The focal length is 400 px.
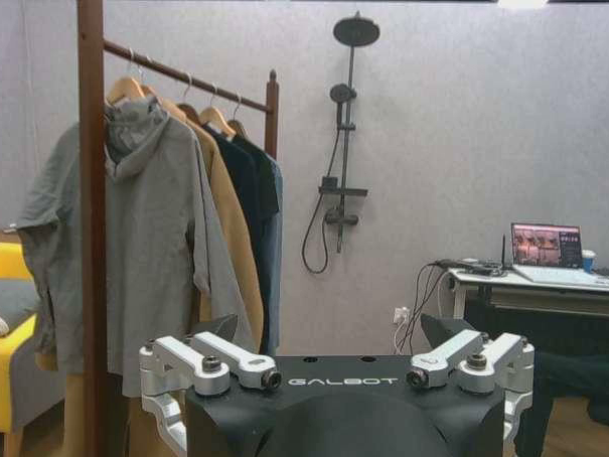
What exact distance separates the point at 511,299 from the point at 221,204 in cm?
146.9

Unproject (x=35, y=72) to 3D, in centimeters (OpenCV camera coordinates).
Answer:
(-167.7, -97.1, 248.0)

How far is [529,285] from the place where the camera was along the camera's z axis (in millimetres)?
1726

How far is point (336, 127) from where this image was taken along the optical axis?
2279 mm

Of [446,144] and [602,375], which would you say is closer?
[602,375]

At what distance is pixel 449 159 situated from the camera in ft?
7.270

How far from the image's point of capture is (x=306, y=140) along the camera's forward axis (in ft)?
7.557

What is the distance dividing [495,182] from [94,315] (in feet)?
6.786

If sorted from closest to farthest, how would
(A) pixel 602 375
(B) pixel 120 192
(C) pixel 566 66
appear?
(B) pixel 120 192
(A) pixel 602 375
(C) pixel 566 66

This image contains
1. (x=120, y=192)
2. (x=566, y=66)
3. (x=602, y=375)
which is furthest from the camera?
(x=566, y=66)

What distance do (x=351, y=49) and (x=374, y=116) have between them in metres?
0.380

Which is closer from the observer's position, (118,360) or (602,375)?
(118,360)

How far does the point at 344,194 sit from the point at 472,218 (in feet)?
2.435

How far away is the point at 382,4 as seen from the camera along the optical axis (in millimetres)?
2183

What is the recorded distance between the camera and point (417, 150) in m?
2.233

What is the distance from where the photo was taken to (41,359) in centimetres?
98.6

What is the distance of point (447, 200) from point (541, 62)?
885mm

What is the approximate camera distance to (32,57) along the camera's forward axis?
2475 millimetres

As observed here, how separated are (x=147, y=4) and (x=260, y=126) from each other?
3.243 ft

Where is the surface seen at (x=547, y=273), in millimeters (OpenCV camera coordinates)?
(1163, 215, 1871)

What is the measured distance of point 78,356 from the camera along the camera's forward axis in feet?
3.094

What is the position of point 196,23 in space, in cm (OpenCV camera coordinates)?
(-63.1, -120.2, 232.5)

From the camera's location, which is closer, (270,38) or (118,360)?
(118,360)
